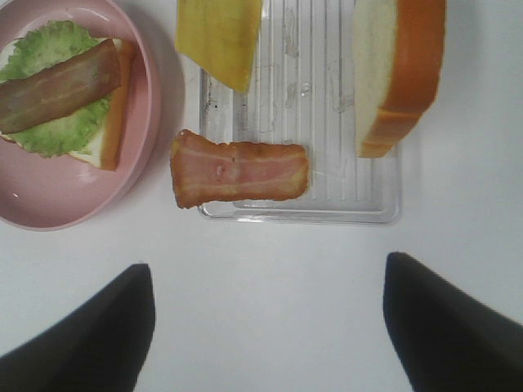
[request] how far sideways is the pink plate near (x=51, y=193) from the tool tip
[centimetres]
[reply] left by 18.2 centimetres
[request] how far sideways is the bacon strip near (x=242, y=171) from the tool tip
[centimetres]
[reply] left by 1.0 centimetres
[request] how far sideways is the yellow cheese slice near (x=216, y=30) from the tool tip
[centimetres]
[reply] left by 2.6 centimetres
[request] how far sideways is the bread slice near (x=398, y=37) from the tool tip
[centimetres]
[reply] right by 6.0 centimetres
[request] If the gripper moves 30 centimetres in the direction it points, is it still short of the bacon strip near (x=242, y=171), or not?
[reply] no
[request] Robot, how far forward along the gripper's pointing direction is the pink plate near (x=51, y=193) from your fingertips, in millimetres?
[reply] about 242 millimetres
